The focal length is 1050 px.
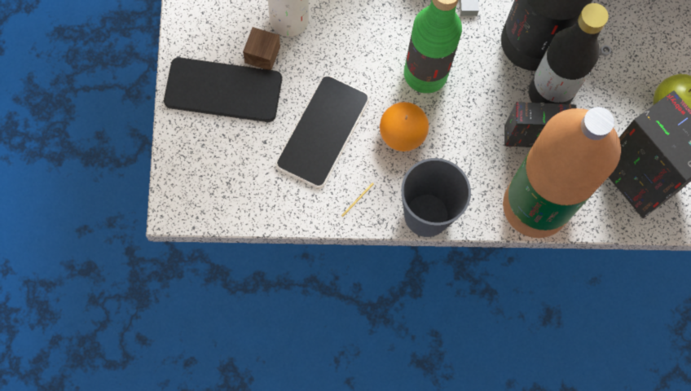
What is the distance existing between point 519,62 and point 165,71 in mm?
473

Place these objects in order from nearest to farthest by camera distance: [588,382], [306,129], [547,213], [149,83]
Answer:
[547,213] < [306,129] < [588,382] < [149,83]

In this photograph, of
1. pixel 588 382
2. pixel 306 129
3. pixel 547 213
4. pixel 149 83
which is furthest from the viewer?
pixel 149 83

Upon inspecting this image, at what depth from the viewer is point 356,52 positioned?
55.47 inches

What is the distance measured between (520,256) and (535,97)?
84.3cm

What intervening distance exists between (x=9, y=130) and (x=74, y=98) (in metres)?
0.151

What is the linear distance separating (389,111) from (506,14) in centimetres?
23.7

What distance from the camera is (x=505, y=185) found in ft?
4.469

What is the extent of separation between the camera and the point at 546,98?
4.443 ft

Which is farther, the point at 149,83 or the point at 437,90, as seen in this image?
the point at 149,83

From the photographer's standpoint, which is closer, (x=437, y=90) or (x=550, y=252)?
(x=437, y=90)

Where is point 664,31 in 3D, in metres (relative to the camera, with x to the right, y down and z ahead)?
(0.436, -0.224, 1.431)

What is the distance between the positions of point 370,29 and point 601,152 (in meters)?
0.442

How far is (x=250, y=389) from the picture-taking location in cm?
207.7

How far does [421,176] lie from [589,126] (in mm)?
285

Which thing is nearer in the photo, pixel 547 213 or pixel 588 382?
pixel 547 213

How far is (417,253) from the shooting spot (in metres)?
2.165

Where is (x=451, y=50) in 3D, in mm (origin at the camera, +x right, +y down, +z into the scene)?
(130, -177, 1277)

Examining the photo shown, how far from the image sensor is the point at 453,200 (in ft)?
4.305

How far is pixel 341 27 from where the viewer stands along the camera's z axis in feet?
4.655

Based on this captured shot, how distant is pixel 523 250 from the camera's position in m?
2.174

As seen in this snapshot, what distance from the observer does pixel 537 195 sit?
1204 mm

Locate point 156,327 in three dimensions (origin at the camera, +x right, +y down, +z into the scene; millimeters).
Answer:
(-381, 266, 2107)
